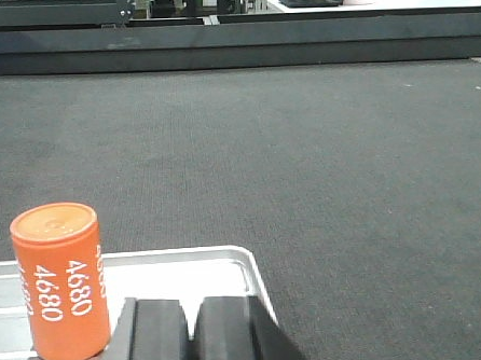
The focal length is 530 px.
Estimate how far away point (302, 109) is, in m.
0.751
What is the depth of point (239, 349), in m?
0.096
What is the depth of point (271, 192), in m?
0.511
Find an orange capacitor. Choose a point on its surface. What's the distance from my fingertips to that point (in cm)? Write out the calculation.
Where the fingertips would meet: at (184, 320), depth ≈ 12.0 cm
Orange capacitor: at (54, 236), depth ≈ 28.3 cm
Ahead = object depth - fingertip depth = 28.3 - 12.0 = 16.3 cm
Right of the fingertips ≈ -6.9 cm
Down from the fingertips ≈ -0.4 cm
Distance = √(ahead² + right² + down²) = √(16.3² + (-6.9)² + (-0.4)²) = 17.7 cm
